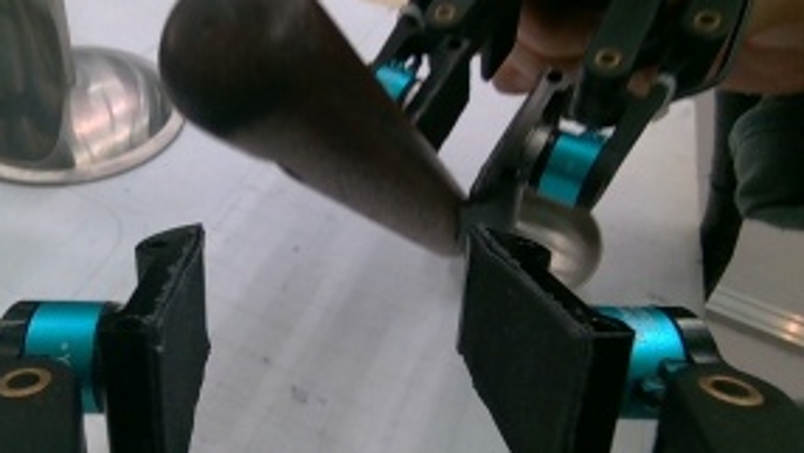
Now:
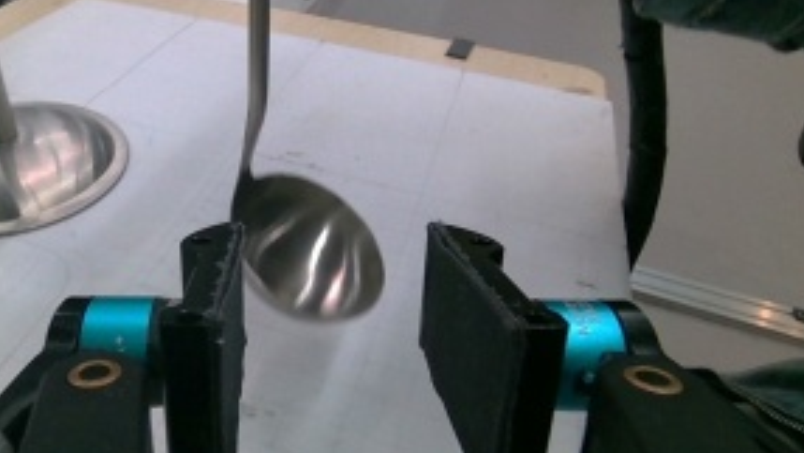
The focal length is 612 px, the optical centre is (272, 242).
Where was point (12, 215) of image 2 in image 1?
[66, 164]
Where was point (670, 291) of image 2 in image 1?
hidden
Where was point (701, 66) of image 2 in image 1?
hidden
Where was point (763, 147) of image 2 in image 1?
out of view
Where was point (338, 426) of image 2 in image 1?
[391, 420]
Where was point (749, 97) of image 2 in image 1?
out of view
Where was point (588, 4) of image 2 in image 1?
out of view
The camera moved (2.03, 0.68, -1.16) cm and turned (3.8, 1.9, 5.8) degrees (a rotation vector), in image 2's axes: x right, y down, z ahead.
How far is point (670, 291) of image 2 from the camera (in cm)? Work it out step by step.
Same point in image 1: hidden, so can't triangulate
Depth by eye ≈ 124.3 cm
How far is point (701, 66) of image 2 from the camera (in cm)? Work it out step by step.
Same point in image 1: hidden, so can't triangulate
Depth by eye ≈ 209.5 cm
